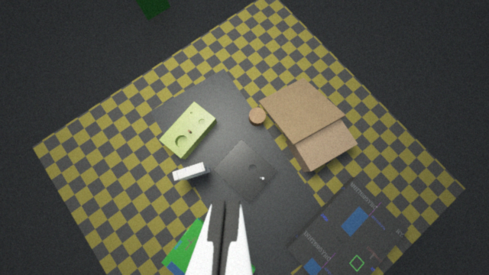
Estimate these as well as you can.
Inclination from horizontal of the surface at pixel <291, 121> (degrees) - 22°
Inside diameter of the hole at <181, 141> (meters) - 0.031m
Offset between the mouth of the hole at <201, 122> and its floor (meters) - 0.006m
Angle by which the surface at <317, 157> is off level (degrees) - 0°
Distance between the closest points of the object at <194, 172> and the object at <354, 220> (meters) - 0.252m
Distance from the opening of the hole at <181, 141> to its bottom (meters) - 0.017m
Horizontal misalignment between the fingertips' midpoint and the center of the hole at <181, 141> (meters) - 0.172m
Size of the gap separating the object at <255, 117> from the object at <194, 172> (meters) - 0.153m
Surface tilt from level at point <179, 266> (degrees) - 0°
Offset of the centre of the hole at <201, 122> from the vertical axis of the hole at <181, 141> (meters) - 0.068m
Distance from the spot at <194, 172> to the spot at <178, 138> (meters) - 0.122m
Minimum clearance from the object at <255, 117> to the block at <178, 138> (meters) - 0.085m
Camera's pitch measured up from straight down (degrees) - 12°
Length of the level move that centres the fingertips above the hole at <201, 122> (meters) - 0.175m
